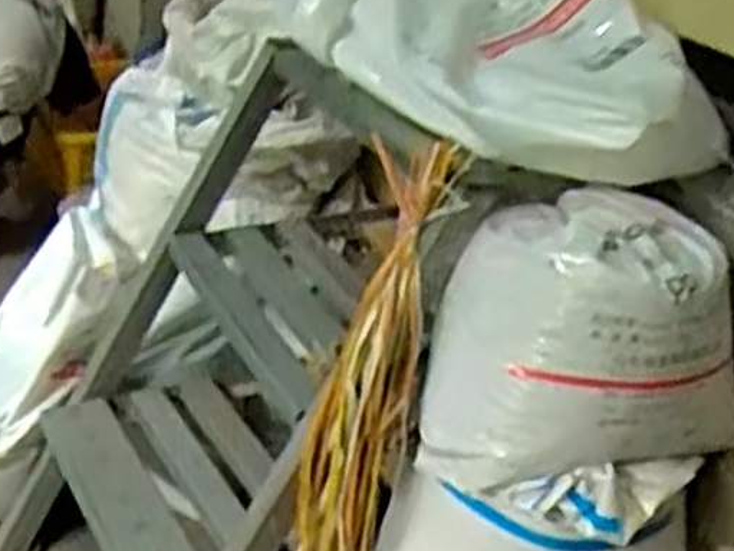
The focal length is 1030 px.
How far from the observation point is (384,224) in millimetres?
1759

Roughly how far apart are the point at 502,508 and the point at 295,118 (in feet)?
2.439

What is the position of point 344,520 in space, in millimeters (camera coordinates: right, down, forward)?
(-28, 301, 1274)

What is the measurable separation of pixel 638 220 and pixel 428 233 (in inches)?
9.43

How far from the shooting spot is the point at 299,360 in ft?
5.829

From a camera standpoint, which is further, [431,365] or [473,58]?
[473,58]

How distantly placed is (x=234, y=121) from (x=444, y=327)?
0.572 meters

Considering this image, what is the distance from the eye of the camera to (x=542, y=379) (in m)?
1.117

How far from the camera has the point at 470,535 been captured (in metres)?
1.243

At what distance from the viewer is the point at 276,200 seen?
176.4 cm

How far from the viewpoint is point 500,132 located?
1.132 metres

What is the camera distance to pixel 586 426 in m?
1.125

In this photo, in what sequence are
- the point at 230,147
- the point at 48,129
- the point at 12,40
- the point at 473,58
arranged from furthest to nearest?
the point at 48,129
the point at 12,40
the point at 230,147
the point at 473,58

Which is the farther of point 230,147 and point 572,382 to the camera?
point 230,147

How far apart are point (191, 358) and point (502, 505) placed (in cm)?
76.1

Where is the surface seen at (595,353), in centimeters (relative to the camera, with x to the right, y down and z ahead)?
(24.1, 8.2, 109.3)

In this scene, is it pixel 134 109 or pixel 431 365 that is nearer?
pixel 431 365

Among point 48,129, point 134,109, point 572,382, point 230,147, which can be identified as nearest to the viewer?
point 572,382

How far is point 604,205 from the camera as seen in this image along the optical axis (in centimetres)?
121.0

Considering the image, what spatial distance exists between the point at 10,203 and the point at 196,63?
108.2cm

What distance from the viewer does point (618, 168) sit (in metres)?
1.182

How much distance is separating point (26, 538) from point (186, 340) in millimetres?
422

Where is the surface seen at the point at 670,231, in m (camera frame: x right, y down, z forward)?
(0.339, -0.049, 1.161)
